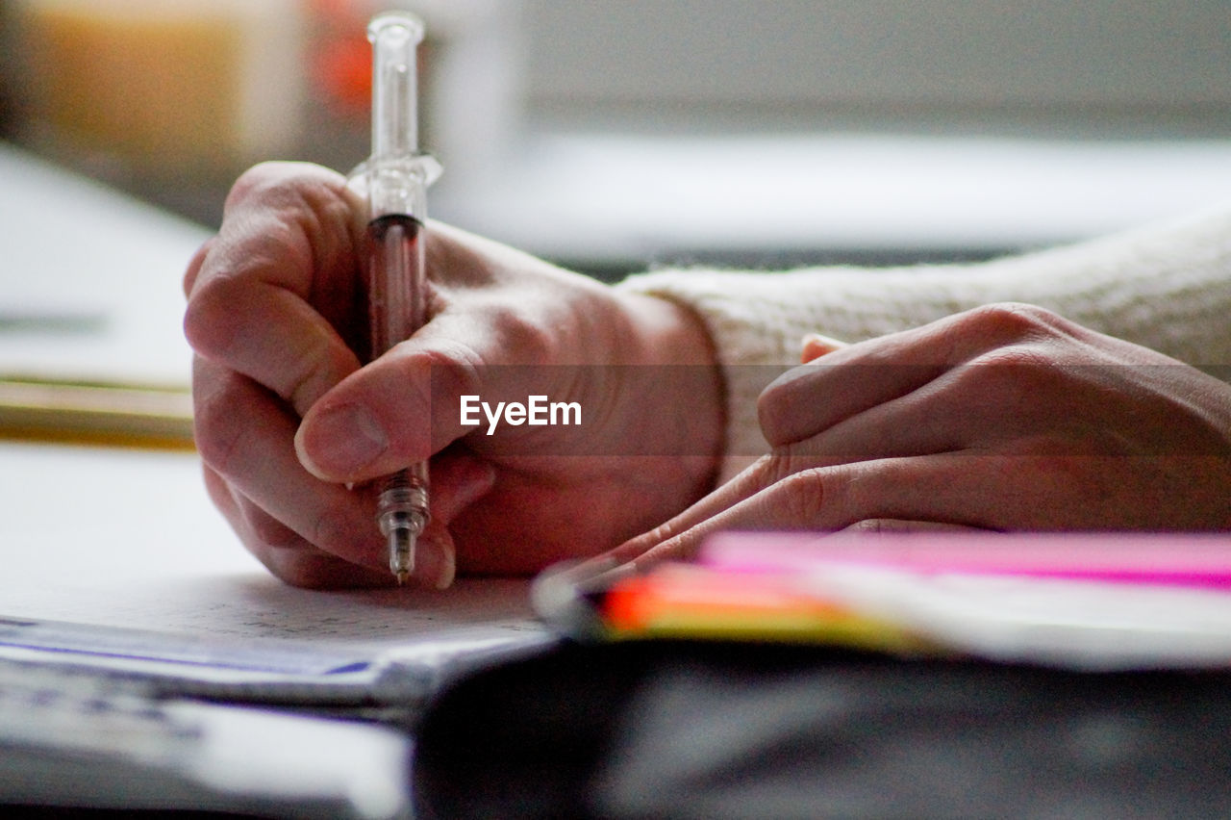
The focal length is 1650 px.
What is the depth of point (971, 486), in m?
0.308
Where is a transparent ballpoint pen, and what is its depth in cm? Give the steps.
Location: (395, 247)
Edge pixels: (395, 12), (400, 582)
Apparent size = √((400 - 395)² + (582 - 12)²) = 570 px
Physical size ≈ 12.3 cm
Depth = focal length × physical size / apparent size = 1650 × 12.3 / 570 = 35.6 cm
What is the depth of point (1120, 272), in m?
0.463
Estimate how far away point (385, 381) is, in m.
0.316
